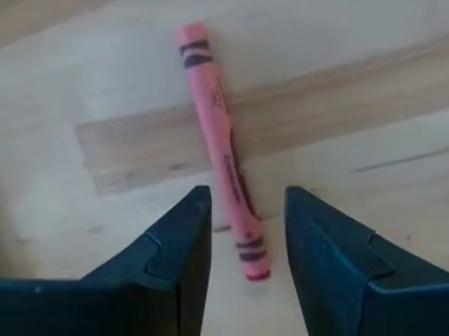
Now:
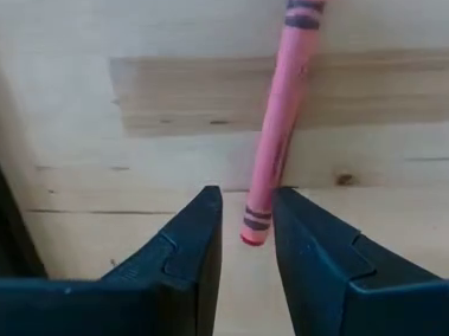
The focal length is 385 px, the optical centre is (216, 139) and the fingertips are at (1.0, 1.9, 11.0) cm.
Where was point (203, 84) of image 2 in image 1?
[153, 135]
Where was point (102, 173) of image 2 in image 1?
[80, 237]
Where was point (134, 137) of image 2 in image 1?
[106, 195]
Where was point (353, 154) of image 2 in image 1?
[303, 174]
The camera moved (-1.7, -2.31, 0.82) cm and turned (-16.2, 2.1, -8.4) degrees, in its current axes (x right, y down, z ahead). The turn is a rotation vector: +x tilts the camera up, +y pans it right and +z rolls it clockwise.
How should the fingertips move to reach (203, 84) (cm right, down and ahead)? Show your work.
Match in image 1: (153, 135)
Lens distortion: small
Corrected for the turn = (153, 135) rotated by (16.2, -2.1, 8.4) degrees = (145, 12)
Parallax in y = 12 - 84 = -72 px
Pixels from centre = 12 - 139 = -127 px
Depth = (focal length * move down - pixels from centre * move ahead) / parallax = (385 * (-2.31) - (-127) * 0.82) / (-72) = (-889.35 - (-104.14)) / (-72) = -785.21 / (-72) = 10.9 cm
Right of the camera = (x - centre x) * depth / focal length = (203 - 216) * 10.9 / 385 = -0.4 cm
Down from the camera = (y - centre y) * depth / focal length = (84 - 139) * 10.9 / 385 = -1.6 cm
Offset = (right, down, depth) - fingertips = (-0.4, -1.6, 10.9) - (1.0, 1.9, 11.0) = (-1.4, -3.5, -0.1) cm
Between the fingers? no
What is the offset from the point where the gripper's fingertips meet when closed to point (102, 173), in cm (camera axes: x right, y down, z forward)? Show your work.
Match in image 1: (80, 237)
Lens distortion: small
Corrected for the turn = (80, 237) rotated by (16.2, -2.1, 8.4) degrees = (62, 105)
Parallax in y = 105 - 173 = -68 px
Pixels from centre = 105 - 139 = -34 px
Depth = (focal length * move down - pixels from centre * move ahead) / parallax = (385 * (-2.31) - (-34) * 0.82) / (-68) = (-889.35 - (-27.88)) / (-68) = -861.47 / (-68) = 12.7 cm
Right of the camera = (x - centre x) * depth / focal length = (102 - 216) * 12.7 / 385 = -3.8 cm
Down from the camera = (y - centre y) * depth / focal length = (173 - 139) * 12.7 / 385 = 1.1 cm
Offset = (right, down, depth) - fingertips = (-3.8, 1.1, 12.7) - (1.0, 1.9, 11.0) = (-4.8, -0.8, 1.7) cm
Between the fingers? no
